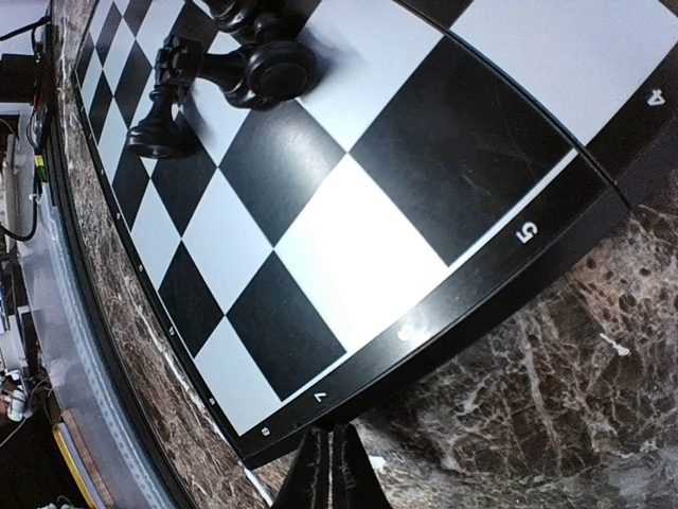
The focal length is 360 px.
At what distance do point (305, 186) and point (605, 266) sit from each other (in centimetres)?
6.9

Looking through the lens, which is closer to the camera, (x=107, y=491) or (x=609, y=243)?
(x=609, y=243)

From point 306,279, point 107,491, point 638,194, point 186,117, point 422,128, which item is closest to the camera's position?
point 638,194

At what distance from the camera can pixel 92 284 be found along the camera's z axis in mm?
240

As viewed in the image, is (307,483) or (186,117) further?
(186,117)

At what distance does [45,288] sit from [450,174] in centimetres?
51.9

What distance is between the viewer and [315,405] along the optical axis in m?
0.092

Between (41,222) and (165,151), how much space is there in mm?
387

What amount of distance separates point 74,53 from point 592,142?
1.255 ft

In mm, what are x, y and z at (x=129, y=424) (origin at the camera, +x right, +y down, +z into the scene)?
(-161, 136, 241)

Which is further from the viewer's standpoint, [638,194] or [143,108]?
[143,108]

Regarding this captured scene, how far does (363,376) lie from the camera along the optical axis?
0.267ft

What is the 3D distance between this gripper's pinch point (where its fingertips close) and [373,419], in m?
0.015

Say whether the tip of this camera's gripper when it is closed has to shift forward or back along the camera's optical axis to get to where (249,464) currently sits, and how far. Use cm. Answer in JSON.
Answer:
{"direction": "forward", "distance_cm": 2.5}

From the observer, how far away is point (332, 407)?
3.50 inches

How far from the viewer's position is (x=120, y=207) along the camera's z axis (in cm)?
14.9

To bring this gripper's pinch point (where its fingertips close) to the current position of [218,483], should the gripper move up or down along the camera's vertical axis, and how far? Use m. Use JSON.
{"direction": "down", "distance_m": 0.074}

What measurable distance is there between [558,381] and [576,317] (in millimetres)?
16

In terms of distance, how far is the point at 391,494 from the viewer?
0.329ft

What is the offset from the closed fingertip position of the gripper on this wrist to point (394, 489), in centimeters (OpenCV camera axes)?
(2.1, 2.3, 0.6)

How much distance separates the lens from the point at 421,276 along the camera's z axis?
0.070 meters

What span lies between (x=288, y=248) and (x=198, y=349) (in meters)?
0.061

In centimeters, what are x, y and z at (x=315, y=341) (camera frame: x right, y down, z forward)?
(-0.3, 2.1, 8.9)

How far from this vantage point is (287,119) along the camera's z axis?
0.083m

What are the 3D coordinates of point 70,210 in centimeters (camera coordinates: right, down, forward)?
(-22.7, -3.9, 26.1)

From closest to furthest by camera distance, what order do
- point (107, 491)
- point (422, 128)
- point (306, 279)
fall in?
point (422, 128) → point (306, 279) → point (107, 491)

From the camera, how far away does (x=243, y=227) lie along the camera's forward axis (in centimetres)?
9.7
